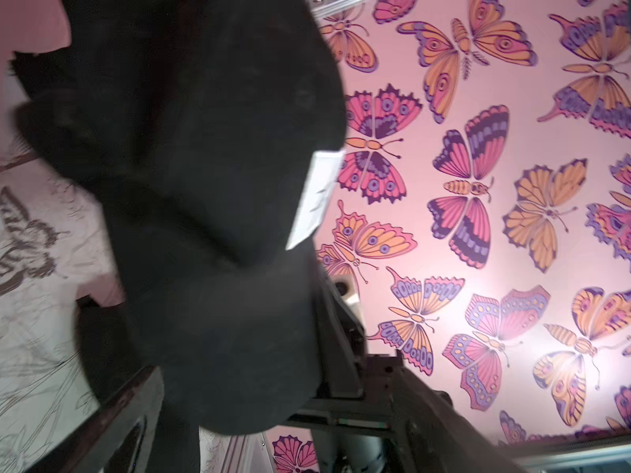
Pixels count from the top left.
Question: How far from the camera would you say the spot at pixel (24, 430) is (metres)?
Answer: 0.169 metres

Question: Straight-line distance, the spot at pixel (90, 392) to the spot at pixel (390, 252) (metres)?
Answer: 0.559 metres

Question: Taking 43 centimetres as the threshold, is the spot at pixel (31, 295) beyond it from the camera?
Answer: No

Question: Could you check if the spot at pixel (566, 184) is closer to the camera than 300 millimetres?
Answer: No

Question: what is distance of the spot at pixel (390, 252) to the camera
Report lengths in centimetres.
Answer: 62.6 centimetres

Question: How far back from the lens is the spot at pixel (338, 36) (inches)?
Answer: 22.0 inches

